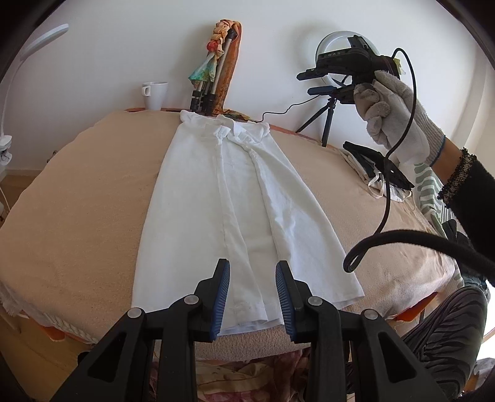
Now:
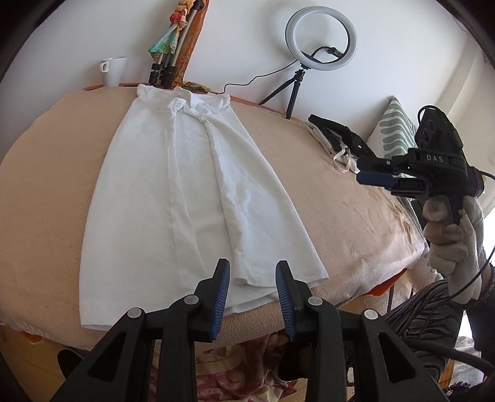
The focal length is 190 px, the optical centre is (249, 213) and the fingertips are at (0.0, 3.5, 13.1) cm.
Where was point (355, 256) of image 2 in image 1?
[388, 277]
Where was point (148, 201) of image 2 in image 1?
[202, 221]
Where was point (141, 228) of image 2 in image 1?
[197, 245]
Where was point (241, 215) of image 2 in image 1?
[289, 238]
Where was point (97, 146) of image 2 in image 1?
[147, 166]
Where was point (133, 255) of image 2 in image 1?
[189, 269]
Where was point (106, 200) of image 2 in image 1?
[161, 218]
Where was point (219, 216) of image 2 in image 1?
[268, 238]
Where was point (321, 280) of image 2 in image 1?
[358, 298]
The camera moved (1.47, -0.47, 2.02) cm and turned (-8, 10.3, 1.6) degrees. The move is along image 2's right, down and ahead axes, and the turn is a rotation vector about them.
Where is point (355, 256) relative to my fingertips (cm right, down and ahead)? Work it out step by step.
Same point in image 1: (388, 277)
Lens distortion: too large to triangulate
Estimated depth ≈ 25.2 cm
Right of the camera ≈ 16.0 cm
Down from the camera ≈ 6.5 cm
Offset = (right, down, depth) - fingertips = (16.0, 6.5, 25.2) - (0.0, 3.5, 13.1) = (16.0, 3.0, 12.1) cm
Would closing now pinch that exact spot? no
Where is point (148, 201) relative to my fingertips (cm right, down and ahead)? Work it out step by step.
Same point in image 1: (202, 221)
Lens distortion: too large to triangulate
Estimated depth ≈ 17.2 cm
Right of the camera ≈ -10.3 cm
Down from the camera ≈ -1.2 cm
Offset = (right, down, depth) - fingertips = (-10.3, -1.2, 17.2) - (0.0, 3.5, 13.1) = (-10.3, -4.7, 4.1) cm
Would closing now pinch that exact spot? no
